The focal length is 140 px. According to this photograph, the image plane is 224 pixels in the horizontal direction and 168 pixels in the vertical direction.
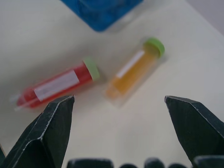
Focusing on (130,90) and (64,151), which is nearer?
(64,151)

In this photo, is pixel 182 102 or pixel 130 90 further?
pixel 130 90

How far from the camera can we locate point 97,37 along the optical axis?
0.244m

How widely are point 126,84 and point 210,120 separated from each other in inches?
6.06

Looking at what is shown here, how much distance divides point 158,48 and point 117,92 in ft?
0.322

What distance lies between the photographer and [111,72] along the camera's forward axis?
226 mm

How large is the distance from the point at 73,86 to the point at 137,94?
0.321 feet

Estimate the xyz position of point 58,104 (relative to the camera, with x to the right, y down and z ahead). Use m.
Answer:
(-0.029, 0.011, 0.075)

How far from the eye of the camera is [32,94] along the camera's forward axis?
18.2 centimetres

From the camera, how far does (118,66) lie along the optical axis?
9.06 inches

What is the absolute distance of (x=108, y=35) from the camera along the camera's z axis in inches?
9.81

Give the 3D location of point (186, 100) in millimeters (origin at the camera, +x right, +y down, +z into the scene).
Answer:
(44, 10, 82)

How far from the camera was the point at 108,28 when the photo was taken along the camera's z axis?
0.254 m

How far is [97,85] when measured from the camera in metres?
0.216

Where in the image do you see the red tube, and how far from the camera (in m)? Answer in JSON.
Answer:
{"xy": [58, 86], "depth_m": 0.188}

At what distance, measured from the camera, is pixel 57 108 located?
7.2cm

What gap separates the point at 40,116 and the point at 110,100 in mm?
150
